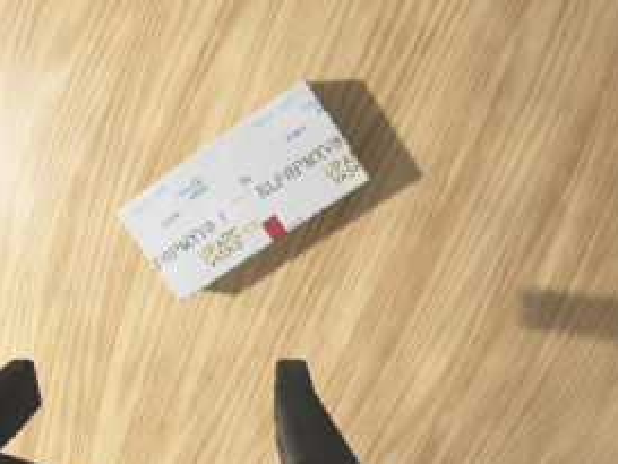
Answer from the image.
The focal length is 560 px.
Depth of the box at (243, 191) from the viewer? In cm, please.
Close to 25.6 centimeters.

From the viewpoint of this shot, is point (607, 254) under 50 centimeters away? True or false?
true

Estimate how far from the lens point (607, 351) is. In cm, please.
30.1 centimeters from the camera.

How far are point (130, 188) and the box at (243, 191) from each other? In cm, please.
I get 6.5 centimeters.

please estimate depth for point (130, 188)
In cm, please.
27.7 centimeters, roughly.

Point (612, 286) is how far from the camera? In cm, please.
Somewhere near 29.3 centimeters.

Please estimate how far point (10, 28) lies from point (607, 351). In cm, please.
That's roughly 38.5 centimeters.

